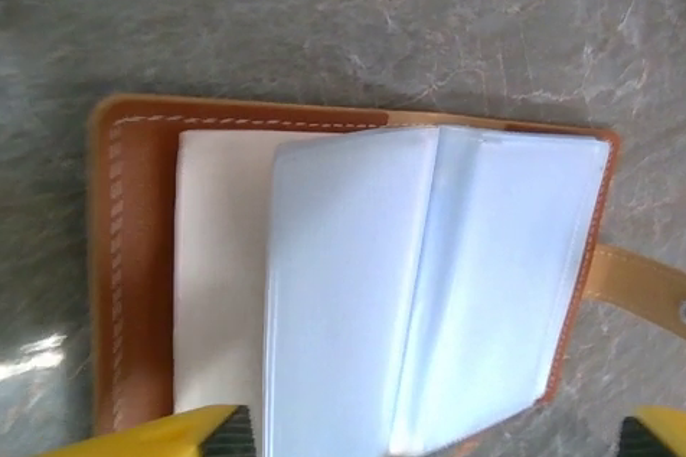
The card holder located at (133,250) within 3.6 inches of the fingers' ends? Yes
